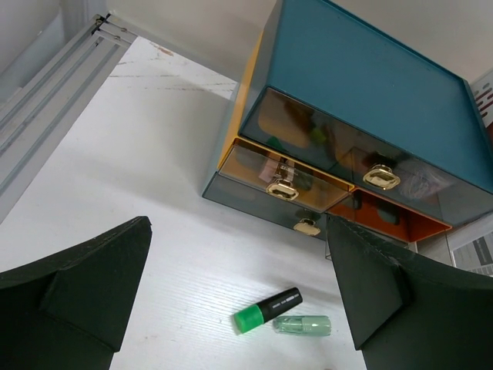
From the fingertips, the distance to the green highlighter located at 260,312 comes to 0.284 m.
Relative to the end effector, the gold handle located at 380,176 falls on the right.
